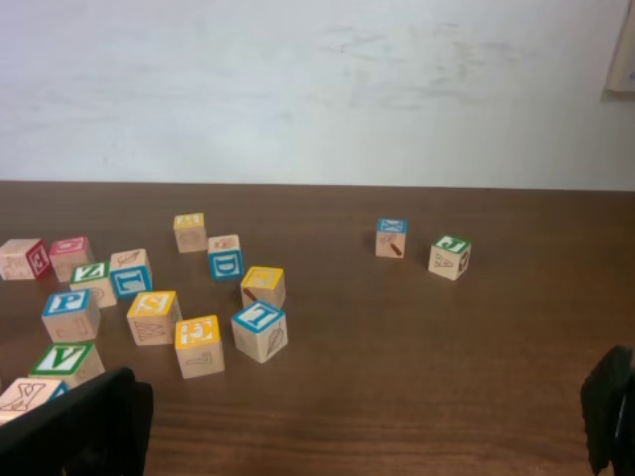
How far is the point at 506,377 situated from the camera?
1.020ft

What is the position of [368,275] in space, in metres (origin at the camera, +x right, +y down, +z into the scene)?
(0.052, 0.038, 0.432)

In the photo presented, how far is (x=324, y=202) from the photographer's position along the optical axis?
0.583 meters

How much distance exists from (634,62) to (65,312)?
2.205 ft

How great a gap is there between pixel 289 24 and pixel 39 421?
0.556m

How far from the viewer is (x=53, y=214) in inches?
22.54

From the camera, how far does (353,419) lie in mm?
287

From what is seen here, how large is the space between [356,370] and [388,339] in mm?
44

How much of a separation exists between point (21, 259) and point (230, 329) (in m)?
0.229

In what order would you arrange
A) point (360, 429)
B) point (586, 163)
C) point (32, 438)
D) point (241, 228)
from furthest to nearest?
point (586, 163), point (241, 228), point (360, 429), point (32, 438)

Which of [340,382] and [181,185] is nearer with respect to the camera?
[340,382]

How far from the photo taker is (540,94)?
54.7cm

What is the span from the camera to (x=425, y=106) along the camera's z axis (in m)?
0.571

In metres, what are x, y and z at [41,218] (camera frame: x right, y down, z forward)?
(-0.345, -0.024, 0.562)

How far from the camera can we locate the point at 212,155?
0.634 metres

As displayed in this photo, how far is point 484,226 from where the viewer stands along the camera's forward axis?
1.689 feet

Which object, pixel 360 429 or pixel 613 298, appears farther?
pixel 613 298

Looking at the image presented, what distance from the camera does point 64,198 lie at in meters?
0.614

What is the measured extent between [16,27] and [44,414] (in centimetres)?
67.2

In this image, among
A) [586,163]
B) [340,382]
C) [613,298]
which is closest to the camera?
[340,382]

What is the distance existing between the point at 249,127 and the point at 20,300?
0.339 m

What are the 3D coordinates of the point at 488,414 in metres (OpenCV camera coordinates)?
(0.117, 0.121, 0.284)
